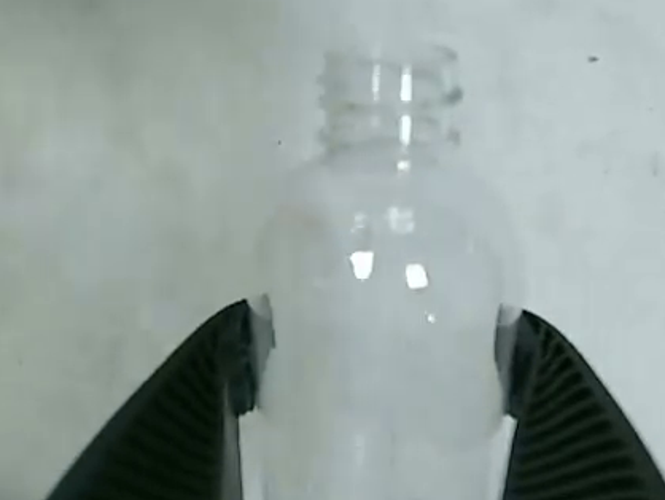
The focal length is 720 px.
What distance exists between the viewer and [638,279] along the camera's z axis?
0.200 metres

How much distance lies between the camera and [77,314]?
0.229 m

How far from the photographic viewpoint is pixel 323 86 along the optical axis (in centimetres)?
18.9

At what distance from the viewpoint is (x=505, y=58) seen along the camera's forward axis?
180 millimetres

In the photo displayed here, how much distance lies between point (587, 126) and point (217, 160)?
0.101 meters

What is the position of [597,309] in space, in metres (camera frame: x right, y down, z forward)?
(0.078, 0.018, 0.206)

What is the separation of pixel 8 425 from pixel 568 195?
195 mm

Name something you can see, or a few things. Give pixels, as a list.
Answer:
- bottle [384,255]

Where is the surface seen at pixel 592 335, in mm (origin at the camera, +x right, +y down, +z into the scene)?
(78, 26, 209)

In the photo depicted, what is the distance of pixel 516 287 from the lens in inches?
8.11

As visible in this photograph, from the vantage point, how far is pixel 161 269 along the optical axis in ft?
0.717

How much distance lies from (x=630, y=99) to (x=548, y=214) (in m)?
0.037

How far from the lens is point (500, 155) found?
0.191 meters

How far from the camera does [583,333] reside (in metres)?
0.209

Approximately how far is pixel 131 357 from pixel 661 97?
173 mm

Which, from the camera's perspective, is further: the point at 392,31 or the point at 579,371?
the point at 392,31

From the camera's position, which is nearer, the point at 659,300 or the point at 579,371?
the point at 579,371
